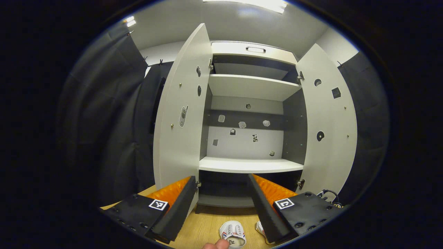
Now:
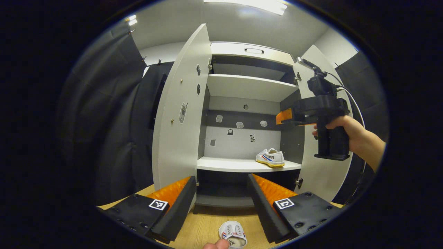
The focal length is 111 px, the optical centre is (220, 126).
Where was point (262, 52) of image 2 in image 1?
[264, 50]
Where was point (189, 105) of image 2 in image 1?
[189, 107]
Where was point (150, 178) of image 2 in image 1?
[152, 178]
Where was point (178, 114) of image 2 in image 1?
[178, 119]
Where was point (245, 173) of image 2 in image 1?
[246, 174]
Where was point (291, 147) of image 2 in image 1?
[293, 147]
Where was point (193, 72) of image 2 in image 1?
[193, 73]
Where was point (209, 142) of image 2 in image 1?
[211, 142]
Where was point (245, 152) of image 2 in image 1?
[247, 152]
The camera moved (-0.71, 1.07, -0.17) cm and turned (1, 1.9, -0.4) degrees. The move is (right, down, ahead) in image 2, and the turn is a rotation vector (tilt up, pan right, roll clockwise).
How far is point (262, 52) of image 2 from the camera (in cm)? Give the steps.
Match in image 1: (264, 50)
Lens distortion: too large to triangulate
Depth ≈ 45.8 cm
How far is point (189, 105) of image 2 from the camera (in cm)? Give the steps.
Match in image 1: (189, 107)
Lens distortion: small
Corrected for the turn = (189, 107) rotated by (-1, -1.9, 0.4) degrees = (185, 109)
Disparity in x = 185 − 189 = -4 px, too small to triangulate
Depth ≈ 29.3 cm
